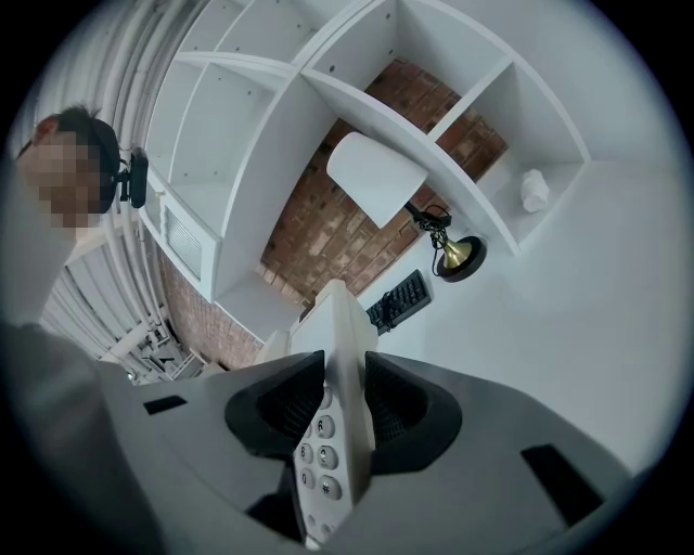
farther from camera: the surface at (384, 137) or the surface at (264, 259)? the surface at (264, 259)
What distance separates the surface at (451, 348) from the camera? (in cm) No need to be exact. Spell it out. twenty-four centimetres
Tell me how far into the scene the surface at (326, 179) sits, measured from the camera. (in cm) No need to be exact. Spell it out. fifty-one centimetres
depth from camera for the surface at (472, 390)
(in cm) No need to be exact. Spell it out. five centimetres
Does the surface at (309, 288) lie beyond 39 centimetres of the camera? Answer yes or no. yes
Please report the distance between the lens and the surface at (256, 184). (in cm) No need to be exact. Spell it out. thirty-three centimetres
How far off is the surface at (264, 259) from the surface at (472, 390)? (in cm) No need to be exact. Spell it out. eighty-three centimetres
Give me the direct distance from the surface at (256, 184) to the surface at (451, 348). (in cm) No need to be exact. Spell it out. fifty-three centimetres
